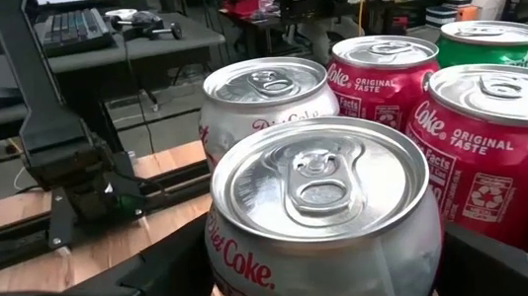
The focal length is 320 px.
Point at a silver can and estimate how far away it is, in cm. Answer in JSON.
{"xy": [323, 230], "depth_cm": 6.9}
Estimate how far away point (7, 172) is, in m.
2.09
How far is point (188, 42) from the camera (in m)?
0.81
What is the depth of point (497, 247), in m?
0.08
